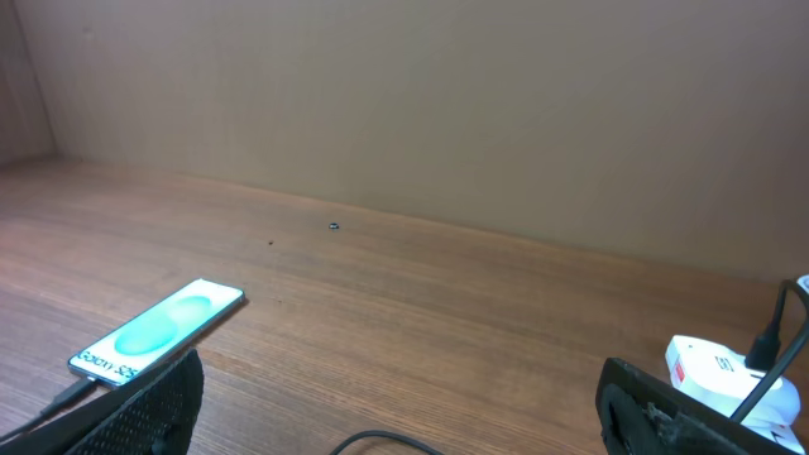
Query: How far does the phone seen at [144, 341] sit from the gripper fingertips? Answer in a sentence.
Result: The gap from the gripper tips to the phone seen at [144, 341] is around 35.3 centimeters.
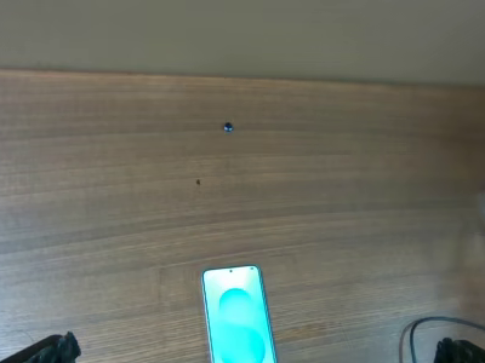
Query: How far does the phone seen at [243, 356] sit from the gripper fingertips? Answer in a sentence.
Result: The gap from the gripper tips to the phone seen at [243, 356] is around 35.7 centimeters.
